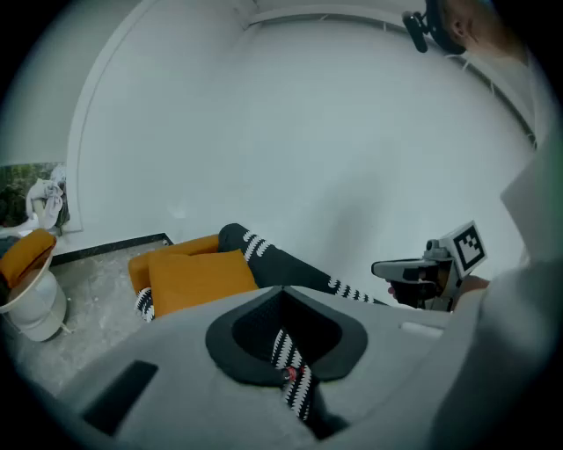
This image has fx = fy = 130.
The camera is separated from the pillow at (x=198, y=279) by 0.50 m.
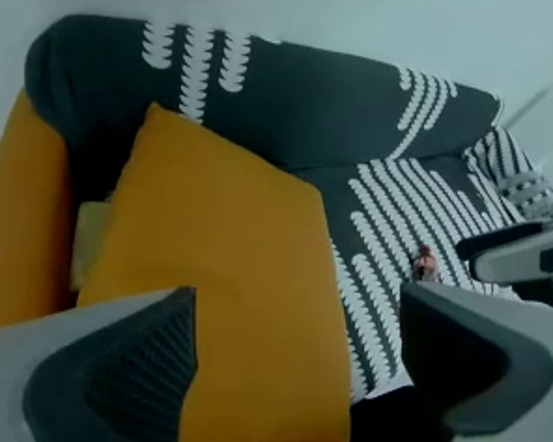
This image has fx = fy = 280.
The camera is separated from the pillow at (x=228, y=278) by 0.37 m.
